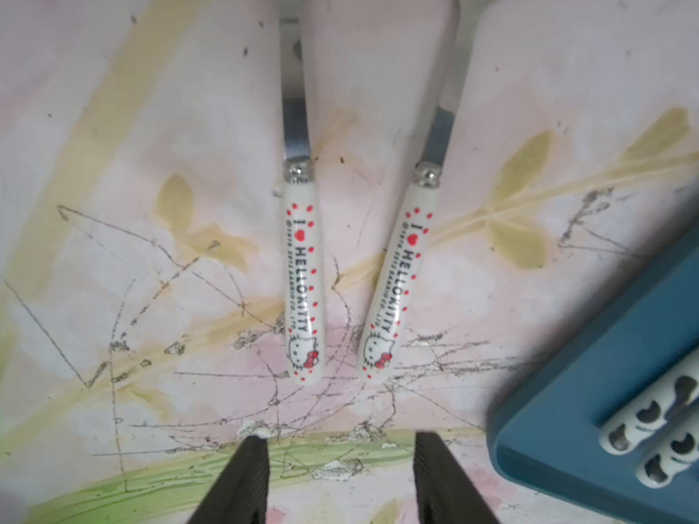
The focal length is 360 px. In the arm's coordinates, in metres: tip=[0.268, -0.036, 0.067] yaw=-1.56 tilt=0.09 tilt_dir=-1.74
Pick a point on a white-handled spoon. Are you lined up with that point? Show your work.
White-handled spoon: at (303, 270)
Going straight down, the gripper lands at: (330, 317)
Offset right in the image ≈ -0.009 m
Offset up in the image ≈ 0.029 m
Image right, in the arm's axes = (cos(yaw), sin(yaw)) = (cos(-1.56), sin(-1.56)) = (0.011, -1.000)
Image up, in the arm's axes = (-sin(yaw), cos(yaw)) = (1.000, 0.011)
Move = offset right × image right + offset up × image up = -0.009 × (0.011, -1.000) + 0.029 × (1.000, 0.011) = (0.029, 0.009) m
Target = tip + move = (0.268, -0.036) + (0.029, 0.009) = (0.297, -0.027) m
Distance to move = √(0.029² + 0.009²) = 0.030 m
Lined up (within 0.02 m)? 0.030 ≥ 0.02, so no
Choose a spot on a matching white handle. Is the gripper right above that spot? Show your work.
Matching white handle: at (395, 281)
Going straight down, the gripper lands at: (330, 317)
Offset right in the image ≈ 0.022 m
Offset up in the image ≈ 0.023 m
Image right, in the arm's axes = (cos(yaw), sin(yaw)) = (cos(-1.56), sin(-1.56)) = (0.011, -1.000)
Image up, in the arm's axes = (-sin(yaw), cos(yaw)) = (1.000, 0.011)
Move = offset right × image right + offset up × image up = 0.022 × (0.011, -1.000) + 0.023 × (1.000, 0.011) = (0.023, -0.022) m
Target = tip + move = (0.268, -0.036) + (0.023, -0.022) = (0.291, -0.058) m
Distance to move = √(0.023² + (-0.022)²) = 0.032 m
Lined up (within 0.02 m)? 0.032 ≥ 0.02, so no
